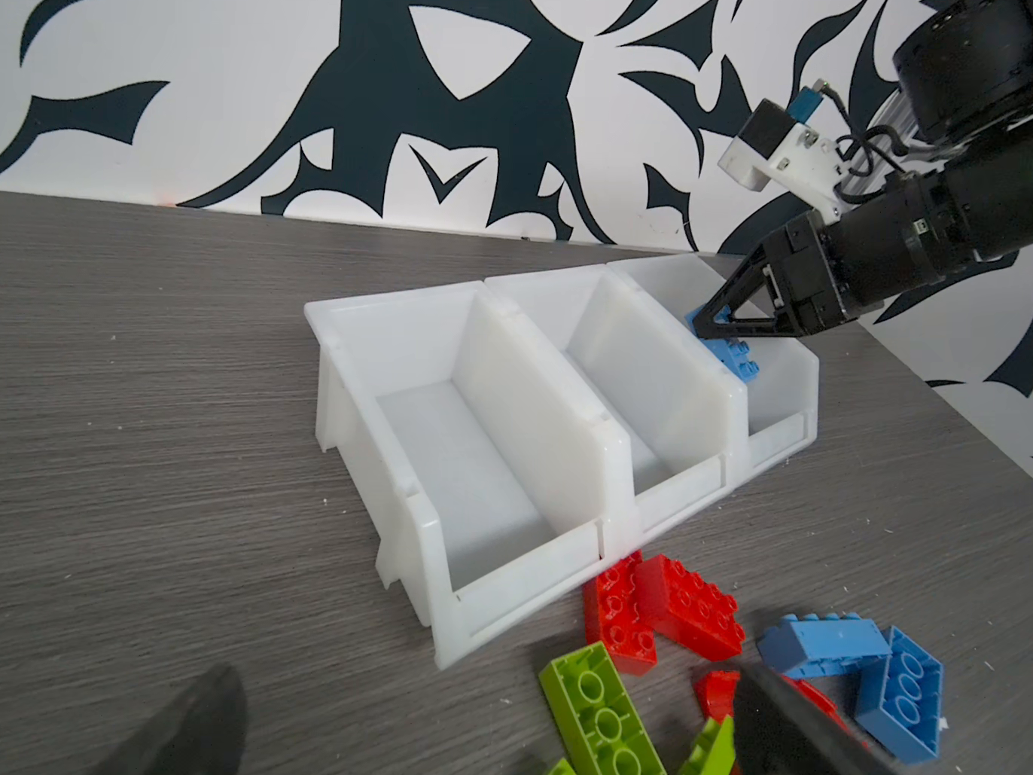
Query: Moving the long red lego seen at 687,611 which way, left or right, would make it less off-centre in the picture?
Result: left
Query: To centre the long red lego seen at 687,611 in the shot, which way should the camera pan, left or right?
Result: right
